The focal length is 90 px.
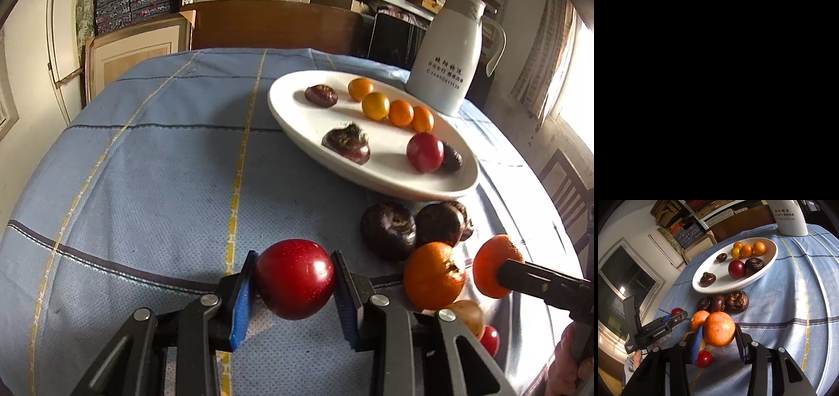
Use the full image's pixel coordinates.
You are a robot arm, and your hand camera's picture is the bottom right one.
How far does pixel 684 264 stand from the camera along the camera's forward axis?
144.8 cm

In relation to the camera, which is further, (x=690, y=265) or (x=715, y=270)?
(x=690, y=265)

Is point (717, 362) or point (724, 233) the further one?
point (724, 233)

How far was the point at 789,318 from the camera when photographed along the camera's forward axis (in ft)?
0.33

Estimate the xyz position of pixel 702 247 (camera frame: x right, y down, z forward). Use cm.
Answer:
(-23.4, -77.8, 114.5)

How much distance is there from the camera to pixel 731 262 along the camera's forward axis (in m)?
0.19

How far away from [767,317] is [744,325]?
4.0 cm

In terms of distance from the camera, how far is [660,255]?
3.598 ft

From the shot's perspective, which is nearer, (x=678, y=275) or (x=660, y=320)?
(x=660, y=320)

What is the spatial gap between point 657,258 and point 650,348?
143.8 centimetres

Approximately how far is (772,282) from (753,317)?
0.08 meters

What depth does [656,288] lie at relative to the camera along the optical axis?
1.16 metres

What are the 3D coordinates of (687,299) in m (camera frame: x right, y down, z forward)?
(-0.108, -0.010, 0.304)

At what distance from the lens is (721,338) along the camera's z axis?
98mm

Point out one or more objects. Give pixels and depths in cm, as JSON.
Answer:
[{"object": "large orange", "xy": [719, 329], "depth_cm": 10.0}, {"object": "white plate", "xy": [771, 263], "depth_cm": 13.3}]

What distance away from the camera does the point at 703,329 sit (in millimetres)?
112

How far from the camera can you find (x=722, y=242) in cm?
52.4

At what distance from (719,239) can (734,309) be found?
1223mm
